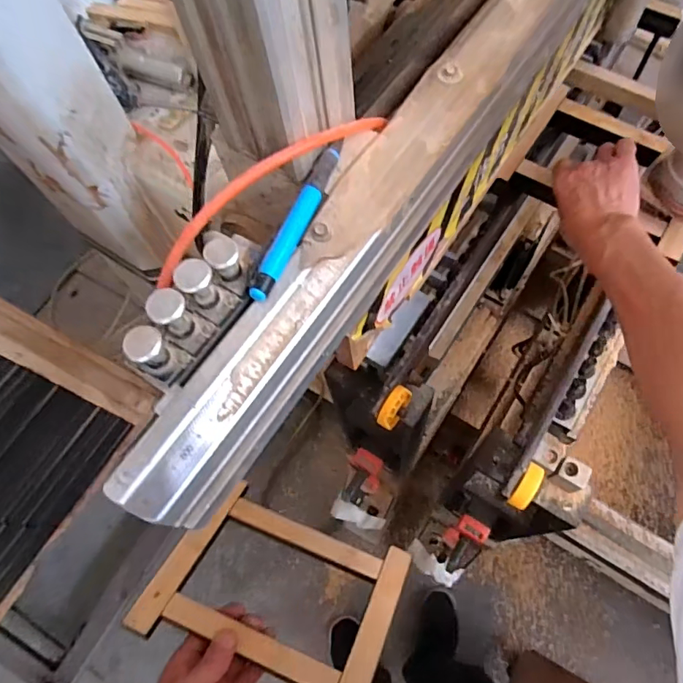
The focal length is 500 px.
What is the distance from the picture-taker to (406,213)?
13.38 inches

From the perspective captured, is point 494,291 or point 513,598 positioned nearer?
point 494,291

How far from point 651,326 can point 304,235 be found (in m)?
0.258

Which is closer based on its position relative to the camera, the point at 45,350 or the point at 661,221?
the point at 661,221

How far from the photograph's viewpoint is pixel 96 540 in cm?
152.0

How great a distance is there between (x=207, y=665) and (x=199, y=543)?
0.388 feet

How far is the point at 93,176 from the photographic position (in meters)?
0.805

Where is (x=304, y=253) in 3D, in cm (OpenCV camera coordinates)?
(-2.0, -5.1, 29.3)

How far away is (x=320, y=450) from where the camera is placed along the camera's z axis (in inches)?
59.27

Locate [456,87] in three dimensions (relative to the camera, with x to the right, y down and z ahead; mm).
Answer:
(79, -173, 339)

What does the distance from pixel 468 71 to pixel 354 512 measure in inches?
33.28

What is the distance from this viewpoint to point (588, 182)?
0.475 m

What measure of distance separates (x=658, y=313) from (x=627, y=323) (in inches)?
1.35

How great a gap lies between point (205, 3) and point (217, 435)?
8.12 inches

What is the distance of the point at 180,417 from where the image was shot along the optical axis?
263 mm

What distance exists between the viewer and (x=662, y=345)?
0.333 m

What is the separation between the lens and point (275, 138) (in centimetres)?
29.1

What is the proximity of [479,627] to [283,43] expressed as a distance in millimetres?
1413

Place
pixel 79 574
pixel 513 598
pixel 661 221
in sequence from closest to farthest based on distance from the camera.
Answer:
pixel 661 221
pixel 513 598
pixel 79 574

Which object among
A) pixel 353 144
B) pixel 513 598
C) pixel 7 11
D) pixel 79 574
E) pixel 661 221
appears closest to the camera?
pixel 353 144

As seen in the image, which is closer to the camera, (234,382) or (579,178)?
(234,382)

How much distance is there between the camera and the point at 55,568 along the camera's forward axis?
148.5cm

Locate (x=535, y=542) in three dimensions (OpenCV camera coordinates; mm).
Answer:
(540, 558, 1347)
